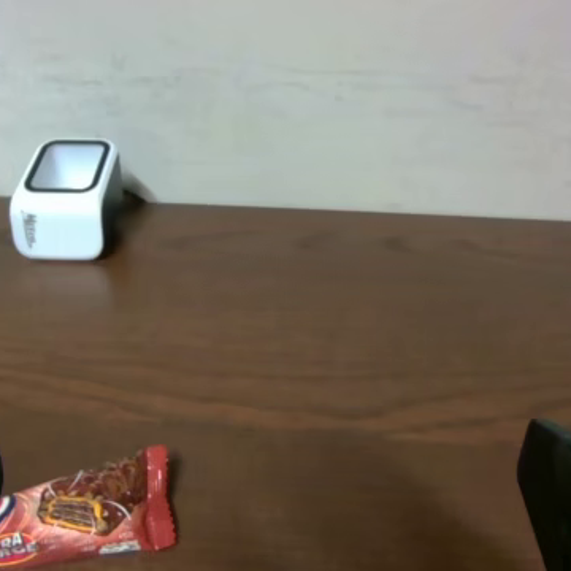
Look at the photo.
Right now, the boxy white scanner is 428 millimeters from the gripper tips.
